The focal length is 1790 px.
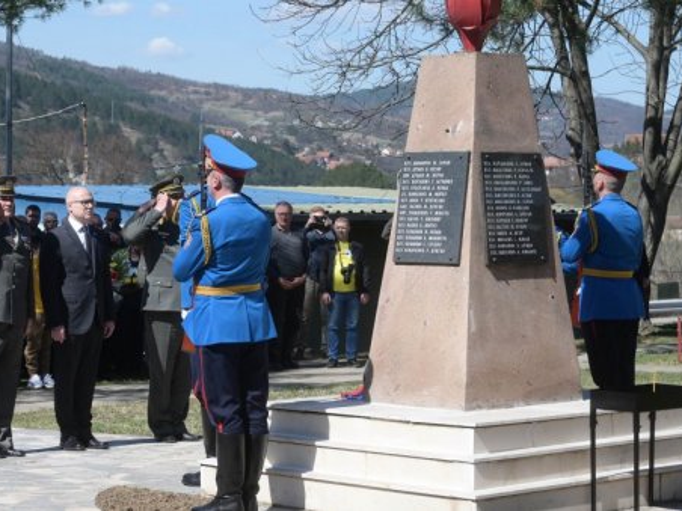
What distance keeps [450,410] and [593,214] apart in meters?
2.06

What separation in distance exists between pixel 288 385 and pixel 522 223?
29.1 ft

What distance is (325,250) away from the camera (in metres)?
22.4

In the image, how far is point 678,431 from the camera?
1078cm

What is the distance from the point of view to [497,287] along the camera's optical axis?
10.4 meters

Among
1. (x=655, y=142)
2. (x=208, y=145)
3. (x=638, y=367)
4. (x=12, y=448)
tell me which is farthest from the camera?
(x=655, y=142)

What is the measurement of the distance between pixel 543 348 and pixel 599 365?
1281 millimetres

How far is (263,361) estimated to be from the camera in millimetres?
9907

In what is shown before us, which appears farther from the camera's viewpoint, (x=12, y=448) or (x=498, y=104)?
(x=12, y=448)

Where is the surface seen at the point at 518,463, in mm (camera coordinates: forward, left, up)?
(9603, -950, -1117)

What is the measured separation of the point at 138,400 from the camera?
56.9ft

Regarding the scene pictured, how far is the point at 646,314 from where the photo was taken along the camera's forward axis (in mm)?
12154

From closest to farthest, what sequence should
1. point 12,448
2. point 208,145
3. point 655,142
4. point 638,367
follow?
1. point 208,145
2. point 12,448
3. point 638,367
4. point 655,142

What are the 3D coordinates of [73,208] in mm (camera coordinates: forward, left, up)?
(13121, 1973, 345)

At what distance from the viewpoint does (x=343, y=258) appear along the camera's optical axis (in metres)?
22.3

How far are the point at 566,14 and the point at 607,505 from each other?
14.0m

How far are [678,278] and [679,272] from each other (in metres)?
0.33

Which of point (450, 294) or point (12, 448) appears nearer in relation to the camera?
point (450, 294)

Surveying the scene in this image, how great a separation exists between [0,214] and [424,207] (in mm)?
3634

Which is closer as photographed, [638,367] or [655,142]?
[638,367]

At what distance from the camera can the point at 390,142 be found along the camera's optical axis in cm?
2768

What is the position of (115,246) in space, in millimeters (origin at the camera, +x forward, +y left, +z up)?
(13931, 1764, 71)

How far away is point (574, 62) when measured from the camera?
28.3 m
